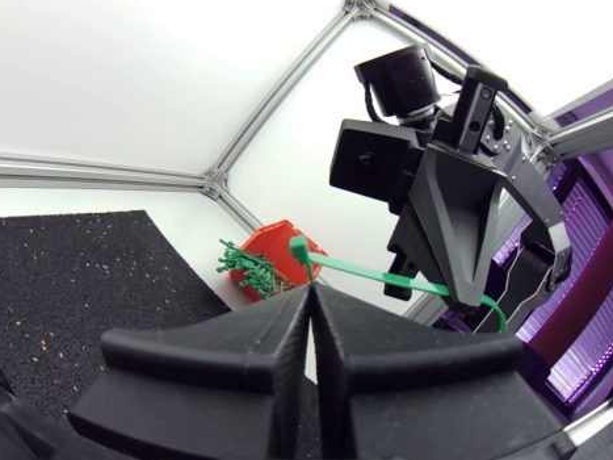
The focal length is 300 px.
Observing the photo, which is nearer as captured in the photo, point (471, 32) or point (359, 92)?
point (471, 32)

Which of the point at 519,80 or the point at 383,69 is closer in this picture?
the point at 383,69

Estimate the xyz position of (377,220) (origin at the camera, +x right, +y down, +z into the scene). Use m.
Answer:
(0.193, -0.026, 0.797)

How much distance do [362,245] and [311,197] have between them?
7.69 inches

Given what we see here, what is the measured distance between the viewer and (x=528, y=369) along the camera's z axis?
30.88 inches

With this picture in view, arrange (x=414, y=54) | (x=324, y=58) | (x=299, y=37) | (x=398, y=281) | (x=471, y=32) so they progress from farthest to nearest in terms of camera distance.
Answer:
1. (x=324, y=58)
2. (x=299, y=37)
3. (x=471, y=32)
4. (x=414, y=54)
5. (x=398, y=281)

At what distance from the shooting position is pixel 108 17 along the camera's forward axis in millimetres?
280

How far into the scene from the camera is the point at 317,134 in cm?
81.6

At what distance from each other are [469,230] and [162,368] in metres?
0.134

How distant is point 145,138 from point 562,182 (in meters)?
2.942

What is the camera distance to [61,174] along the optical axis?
37.4 centimetres

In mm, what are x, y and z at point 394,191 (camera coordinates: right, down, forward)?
(55, -24, 181)

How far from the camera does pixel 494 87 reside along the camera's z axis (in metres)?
0.120

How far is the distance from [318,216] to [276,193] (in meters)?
0.141

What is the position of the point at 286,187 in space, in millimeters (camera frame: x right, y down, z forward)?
(-57, -123, 852)

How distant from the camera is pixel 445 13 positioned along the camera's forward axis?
0.557 metres

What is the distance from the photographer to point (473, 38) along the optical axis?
0.565m

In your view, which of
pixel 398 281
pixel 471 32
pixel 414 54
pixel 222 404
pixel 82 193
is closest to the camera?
pixel 222 404

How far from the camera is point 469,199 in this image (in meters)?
0.139

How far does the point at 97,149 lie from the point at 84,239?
220mm

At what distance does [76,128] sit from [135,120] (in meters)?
0.137

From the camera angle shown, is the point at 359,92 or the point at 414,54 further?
the point at 359,92

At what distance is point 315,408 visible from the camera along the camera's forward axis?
1.343ft
